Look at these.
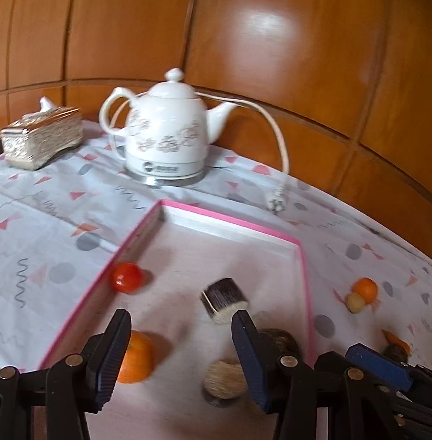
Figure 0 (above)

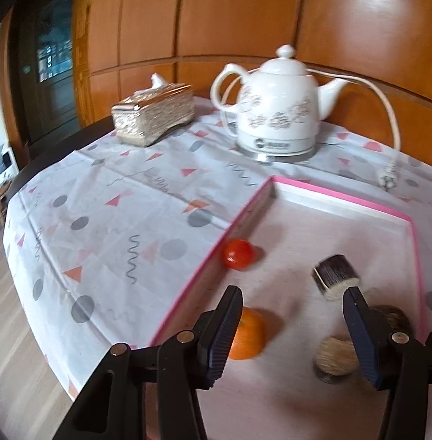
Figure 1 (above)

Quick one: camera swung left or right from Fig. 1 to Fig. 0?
right

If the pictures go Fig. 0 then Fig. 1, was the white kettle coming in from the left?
yes

